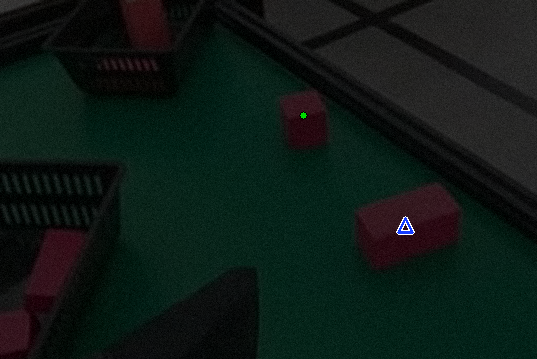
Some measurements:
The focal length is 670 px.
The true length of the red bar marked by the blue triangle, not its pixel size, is 68 mm.
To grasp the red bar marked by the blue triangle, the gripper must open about 42 mm.
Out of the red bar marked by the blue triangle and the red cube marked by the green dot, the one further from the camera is the red cube.
